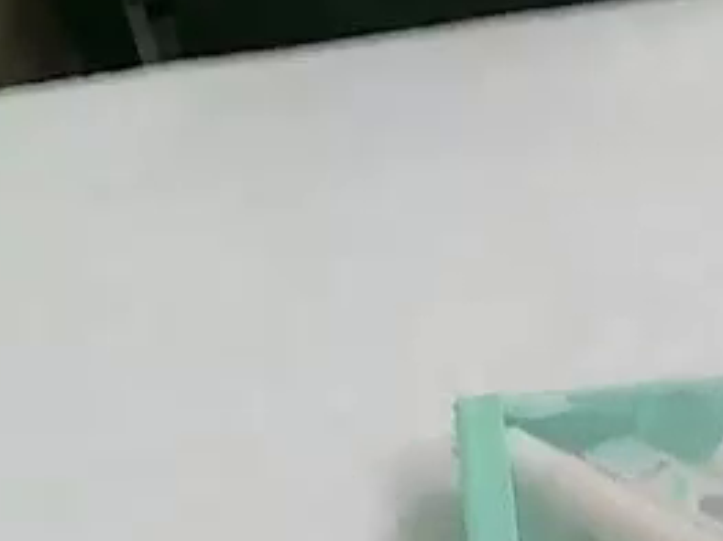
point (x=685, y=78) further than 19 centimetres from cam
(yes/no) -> yes
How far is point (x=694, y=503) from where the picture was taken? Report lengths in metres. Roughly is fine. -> 0.26
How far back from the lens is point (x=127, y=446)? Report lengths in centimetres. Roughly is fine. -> 31
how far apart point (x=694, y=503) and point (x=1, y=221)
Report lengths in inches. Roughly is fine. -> 10
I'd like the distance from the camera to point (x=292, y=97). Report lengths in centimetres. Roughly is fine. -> 43
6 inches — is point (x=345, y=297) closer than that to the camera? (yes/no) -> no
